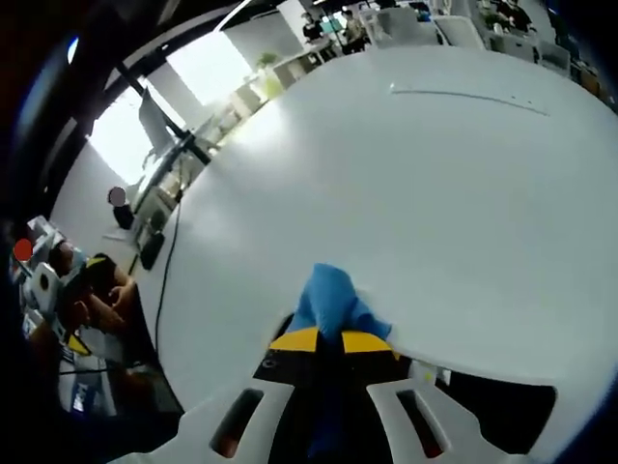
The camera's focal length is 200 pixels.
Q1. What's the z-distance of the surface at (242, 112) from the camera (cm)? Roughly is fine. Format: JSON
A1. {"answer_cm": 370}

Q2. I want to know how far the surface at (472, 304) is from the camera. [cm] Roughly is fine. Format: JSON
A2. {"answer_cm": 10}

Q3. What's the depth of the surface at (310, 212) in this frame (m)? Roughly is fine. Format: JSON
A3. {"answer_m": 0.21}

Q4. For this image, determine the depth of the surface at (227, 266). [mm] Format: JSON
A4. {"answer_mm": 221}

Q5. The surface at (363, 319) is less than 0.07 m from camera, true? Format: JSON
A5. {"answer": false}

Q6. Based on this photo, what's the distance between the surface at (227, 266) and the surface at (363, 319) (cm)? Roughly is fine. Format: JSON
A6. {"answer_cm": 18}

